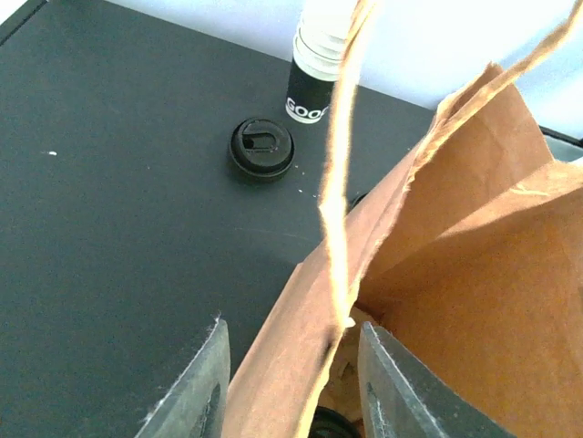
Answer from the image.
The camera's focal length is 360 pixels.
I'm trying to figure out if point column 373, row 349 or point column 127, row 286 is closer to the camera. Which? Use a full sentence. Between point column 373, row 349 and point column 127, row 286, the one that comes first in depth is point column 373, row 349.
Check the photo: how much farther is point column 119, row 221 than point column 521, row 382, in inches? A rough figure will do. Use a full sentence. Point column 119, row 221 is farther from the camera than point column 521, row 382 by 8 in.
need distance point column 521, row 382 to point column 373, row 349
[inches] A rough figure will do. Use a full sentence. The distance separating point column 521, row 382 and point column 373, row 349 is roughly 7 in.
